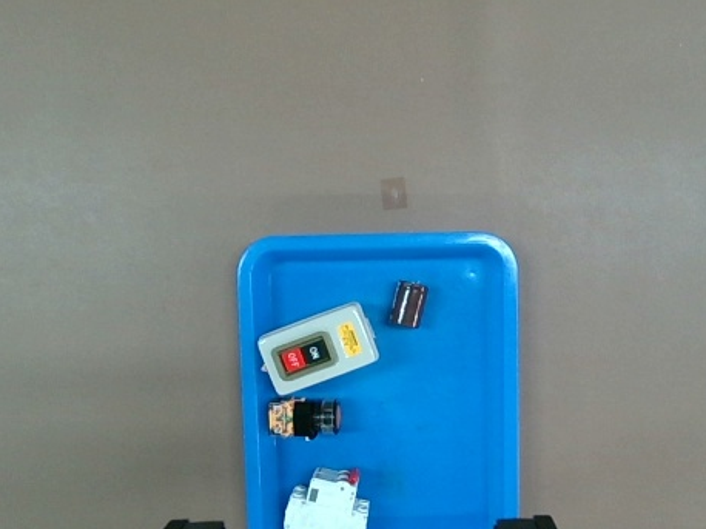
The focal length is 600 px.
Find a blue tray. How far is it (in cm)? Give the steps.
Position in the image: (429, 434)
Endpoints: (242, 407), (518, 401)
Apparent size = sqrt((518 - 242)^2 + (407 - 401)^2) = 276 px
Actual size: about 26.3 cm
Depth = focal length * actual size / apparent size = 600 * 26.3 / 276 = 57.2 cm
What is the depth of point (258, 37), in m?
0.565
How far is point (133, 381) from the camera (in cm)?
59.5
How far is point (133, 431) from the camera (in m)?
0.599
